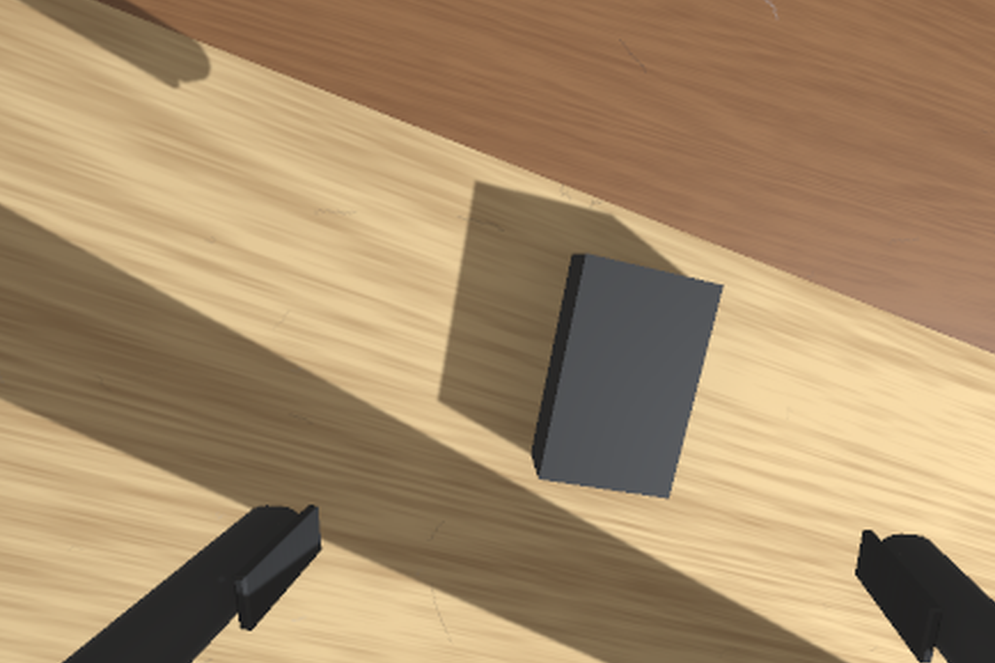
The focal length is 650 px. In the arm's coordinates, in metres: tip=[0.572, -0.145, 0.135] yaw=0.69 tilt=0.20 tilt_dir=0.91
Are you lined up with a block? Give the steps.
Block: at (622, 375)
Spot straight below the gripper: (530, 404)
Gap right in the picture ≈ 0.028 m
Gap up in the picture ≈ 0.016 m
Picture right, in the arm's axes = (cos(yaw), sin(yaw)) = (cos(0.69), sin(0.69)) = (0.771, 0.637)
Picture up, in the arm's axes = (-sin(yaw), cos(yaw)) = (-0.637, 0.771)
Move = gap right × picture right + gap up × picture up = 0.028 × (0.771, 0.637) + 0.016 × (-0.637, 0.771) = (0.011, 0.030) m
Target = tip + move = (0.572, -0.145) + (0.011, 0.030) = (0.583, -0.115) m
Distance to move = √(0.011² + 0.030²) = 0.032 m
Lined up (within 0.02 m)? 0.032 ≥ 0.02, so no
